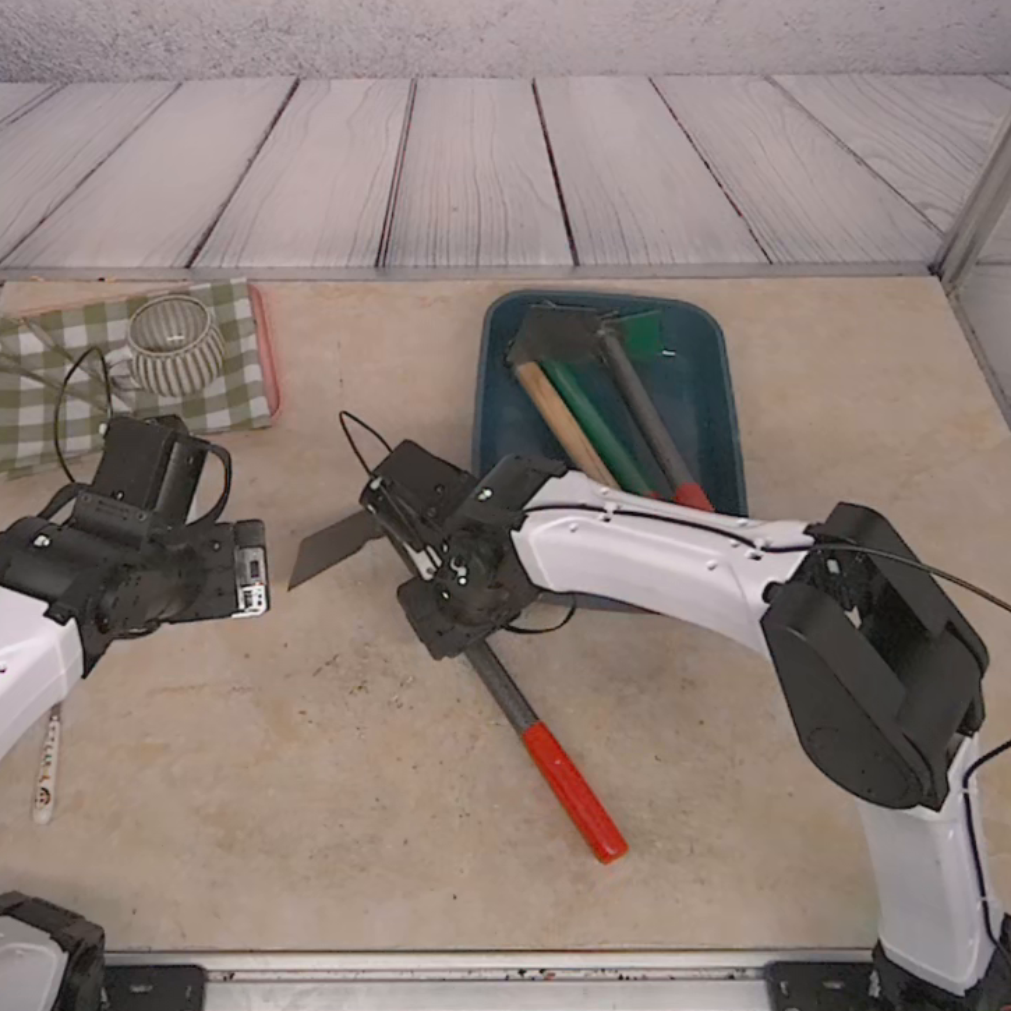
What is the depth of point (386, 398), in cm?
112.1
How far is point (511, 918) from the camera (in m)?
0.797
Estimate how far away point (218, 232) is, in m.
1.232
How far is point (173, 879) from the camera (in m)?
0.818
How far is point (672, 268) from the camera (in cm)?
126.5
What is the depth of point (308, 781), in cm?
86.6
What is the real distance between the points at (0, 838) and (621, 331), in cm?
73.9
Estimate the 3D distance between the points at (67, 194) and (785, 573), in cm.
91.7
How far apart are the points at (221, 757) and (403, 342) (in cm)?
48.1
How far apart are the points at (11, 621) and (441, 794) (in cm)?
45.7
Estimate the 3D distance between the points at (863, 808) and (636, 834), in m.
0.339
